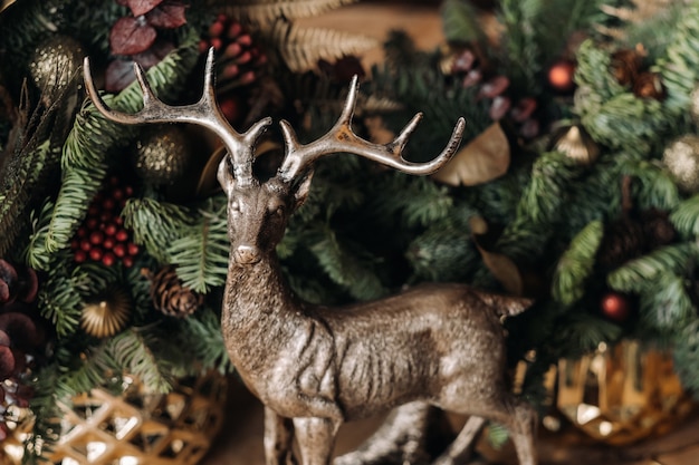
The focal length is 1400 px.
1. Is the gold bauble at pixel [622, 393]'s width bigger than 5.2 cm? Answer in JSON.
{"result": true}
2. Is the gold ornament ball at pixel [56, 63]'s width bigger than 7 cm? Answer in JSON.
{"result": false}
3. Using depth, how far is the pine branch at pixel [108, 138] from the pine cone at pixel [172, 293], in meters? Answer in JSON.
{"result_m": 0.110}
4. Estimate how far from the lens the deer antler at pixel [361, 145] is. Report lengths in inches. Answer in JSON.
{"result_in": 31.2}
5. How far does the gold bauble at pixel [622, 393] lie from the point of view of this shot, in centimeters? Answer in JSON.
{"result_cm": 105.4}
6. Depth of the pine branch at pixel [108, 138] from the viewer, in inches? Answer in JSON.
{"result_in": 33.0}
